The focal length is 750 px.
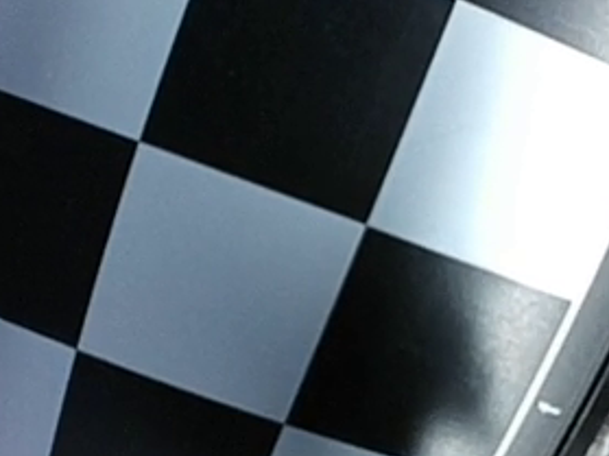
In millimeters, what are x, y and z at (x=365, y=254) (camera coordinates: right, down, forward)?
(8, 3, 99)

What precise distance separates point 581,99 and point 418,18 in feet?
0.080

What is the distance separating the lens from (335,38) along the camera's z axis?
92mm

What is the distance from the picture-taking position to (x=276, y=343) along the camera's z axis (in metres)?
0.102

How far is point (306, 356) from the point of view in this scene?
0.103 meters

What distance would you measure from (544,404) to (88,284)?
0.068m

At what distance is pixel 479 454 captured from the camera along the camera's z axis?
4.20 inches

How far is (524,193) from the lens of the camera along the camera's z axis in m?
0.097

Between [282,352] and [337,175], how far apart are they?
26 millimetres

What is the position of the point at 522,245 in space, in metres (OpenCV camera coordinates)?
(0.029, 0.002, 0.099)

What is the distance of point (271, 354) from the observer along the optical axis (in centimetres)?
10.3

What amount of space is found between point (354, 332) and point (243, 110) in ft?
0.110

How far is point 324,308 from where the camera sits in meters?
0.101

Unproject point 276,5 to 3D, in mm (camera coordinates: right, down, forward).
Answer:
(-4, -28, 91)

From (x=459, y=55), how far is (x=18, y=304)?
6.9cm

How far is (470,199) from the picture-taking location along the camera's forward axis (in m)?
0.097

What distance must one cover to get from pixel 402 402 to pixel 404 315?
1.3 centimetres

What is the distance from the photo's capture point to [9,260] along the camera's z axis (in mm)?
99
